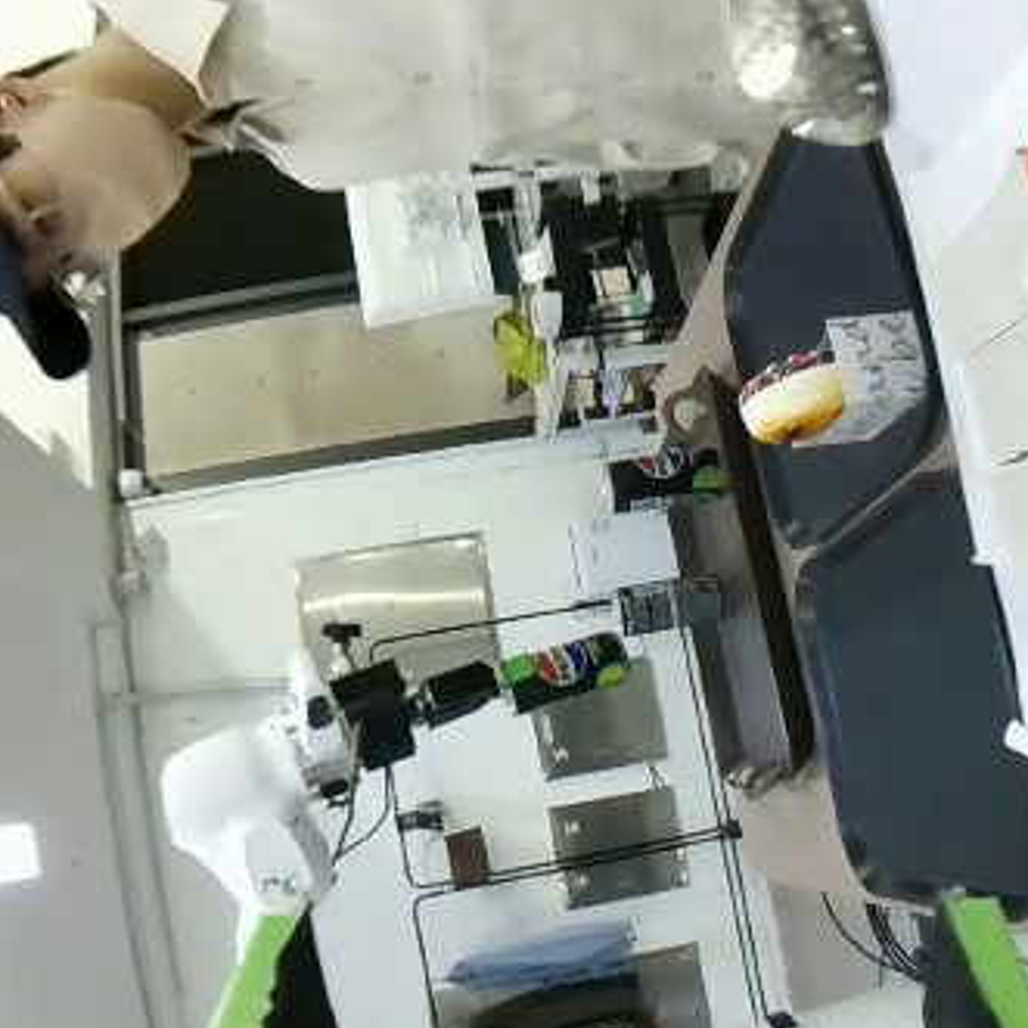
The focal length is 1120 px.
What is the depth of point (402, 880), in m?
3.532
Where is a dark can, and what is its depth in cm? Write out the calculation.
Position in the image: (659, 482)
Opposite edges: (608, 489), (722, 470)
Size in pixels = sqrt((722 - 608)^2 + (489 - 470)^2) = 116 px
Physical size ≈ 11.0 cm
Depth = focal length * physical size / size in pixels = 1120 * 11.0 / 116 = 106.2 cm
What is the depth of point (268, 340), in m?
3.798
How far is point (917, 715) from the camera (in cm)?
72.6
